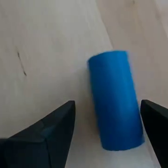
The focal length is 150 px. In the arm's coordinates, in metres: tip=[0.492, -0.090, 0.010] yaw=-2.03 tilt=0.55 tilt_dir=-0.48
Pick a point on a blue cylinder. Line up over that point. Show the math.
Blue cylinder: pixel (114, 99)
Where the gripper would land: (106, 108)
Error right in the picture ≈ 0.002 m
Error up in the picture ≈ 0.005 m
Picture right, in the arm's axes = (cos(yaw), sin(yaw)) = (cos(-2.03), sin(-2.03)) = (-0.443, -0.896)
Picture up, in the arm's axes = (-sin(yaw), cos(yaw)) = (0.896, -0.443)
Move = error right * picture right + error up * picture up = 0.002 * (-0.443, -0.896) + 0.005 * (0.896, -0.443) = (0.004, -0.004) m
Goal = tip + move = (0.492, -0.090) + (0.004, -0.004) = (0.496, -0.094) m
Length of the move = sqrt(0.004^2 + (-0.004)^2) = 0.006 m
Lined up before moving (within 0.02 m)? 0.006 < 0.02, so yes
